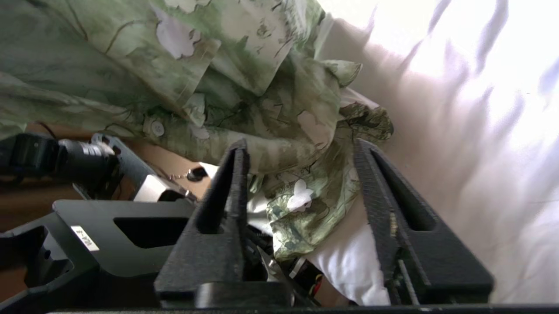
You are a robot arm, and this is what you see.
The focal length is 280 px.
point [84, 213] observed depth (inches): 12.6
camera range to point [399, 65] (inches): 12.5
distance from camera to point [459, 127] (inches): 11.8
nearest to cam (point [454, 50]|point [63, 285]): point [63, 285]
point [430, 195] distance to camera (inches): 12.7
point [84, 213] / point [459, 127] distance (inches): 16.9
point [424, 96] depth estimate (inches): 12.6
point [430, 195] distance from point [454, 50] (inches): 6.3
